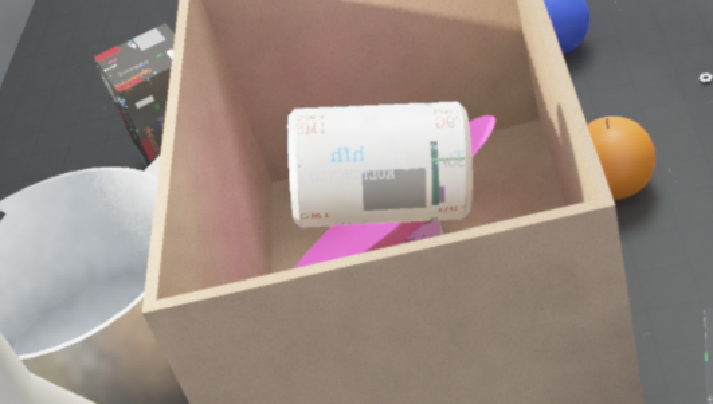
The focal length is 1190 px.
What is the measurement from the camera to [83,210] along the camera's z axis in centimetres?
98.2

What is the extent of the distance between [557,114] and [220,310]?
27.7cm

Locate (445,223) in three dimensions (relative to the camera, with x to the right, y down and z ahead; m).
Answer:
(0.073, 0.018, 0.975)

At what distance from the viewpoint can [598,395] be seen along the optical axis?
718 mm

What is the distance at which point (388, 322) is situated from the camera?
0.668 metres

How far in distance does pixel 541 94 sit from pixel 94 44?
61.8cm

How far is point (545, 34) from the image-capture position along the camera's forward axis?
757 mm

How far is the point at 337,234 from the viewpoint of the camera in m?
0.944

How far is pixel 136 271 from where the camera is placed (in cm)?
102.4

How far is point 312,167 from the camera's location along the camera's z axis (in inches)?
28.12

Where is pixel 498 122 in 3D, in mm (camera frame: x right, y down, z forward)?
(125, -70, 1046)

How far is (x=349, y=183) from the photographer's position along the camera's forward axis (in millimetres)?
716

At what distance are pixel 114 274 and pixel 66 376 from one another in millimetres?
209
